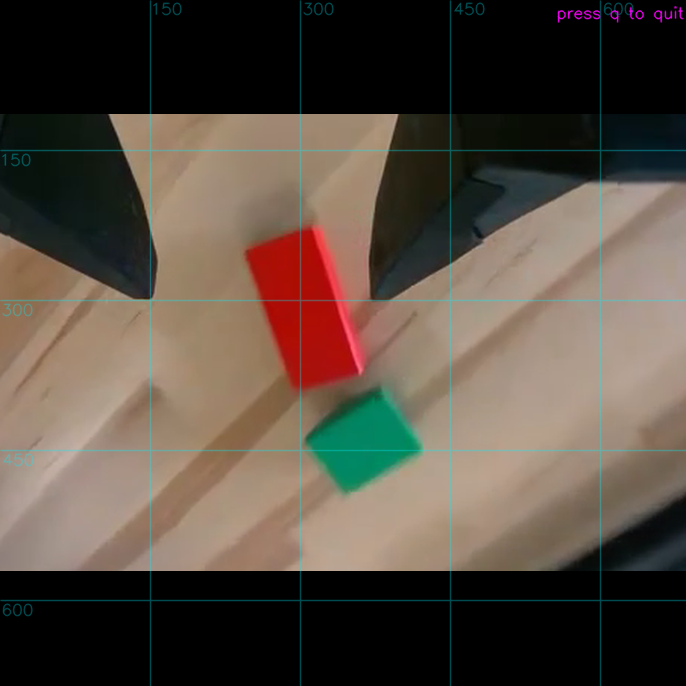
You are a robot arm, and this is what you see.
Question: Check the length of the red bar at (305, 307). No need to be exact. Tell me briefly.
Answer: Somewhere around 6 cm.

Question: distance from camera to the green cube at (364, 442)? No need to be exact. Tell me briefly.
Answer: Maybe 20 cm.

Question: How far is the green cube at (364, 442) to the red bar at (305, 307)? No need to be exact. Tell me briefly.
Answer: Just about 6 cm.

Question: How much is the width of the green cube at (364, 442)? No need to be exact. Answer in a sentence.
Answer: It's about 4 cm across.

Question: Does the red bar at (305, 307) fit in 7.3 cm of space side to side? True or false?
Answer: True.

